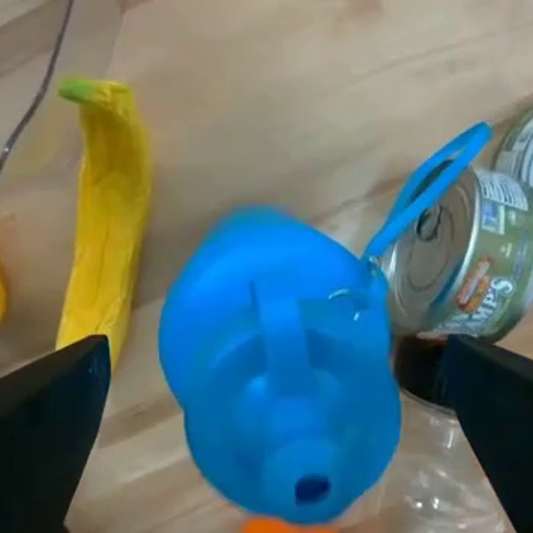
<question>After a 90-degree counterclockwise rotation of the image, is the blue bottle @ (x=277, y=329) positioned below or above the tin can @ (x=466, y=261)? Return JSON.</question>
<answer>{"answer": "below"}</answer>
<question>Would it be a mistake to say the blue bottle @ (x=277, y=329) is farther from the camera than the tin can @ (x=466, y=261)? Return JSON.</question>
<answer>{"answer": "yes"}</answer>
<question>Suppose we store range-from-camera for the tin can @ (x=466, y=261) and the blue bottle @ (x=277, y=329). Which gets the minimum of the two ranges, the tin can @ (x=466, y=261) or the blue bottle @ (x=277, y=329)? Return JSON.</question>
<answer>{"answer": "the blue bottle"}</answer>
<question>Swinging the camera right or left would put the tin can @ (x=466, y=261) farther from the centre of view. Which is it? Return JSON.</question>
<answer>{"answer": "left"}</answer>
